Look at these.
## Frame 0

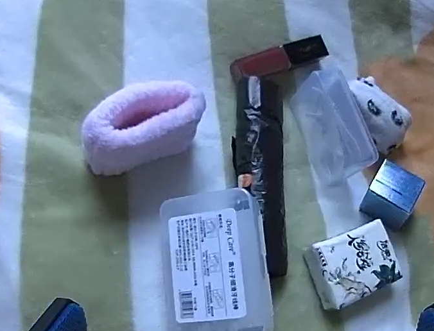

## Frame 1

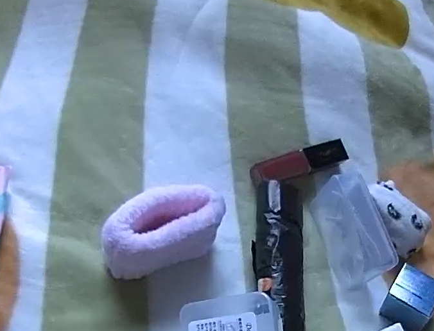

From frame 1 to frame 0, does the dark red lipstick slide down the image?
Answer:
no
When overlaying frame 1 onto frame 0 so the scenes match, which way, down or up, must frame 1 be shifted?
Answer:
up
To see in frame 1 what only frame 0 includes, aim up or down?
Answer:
down
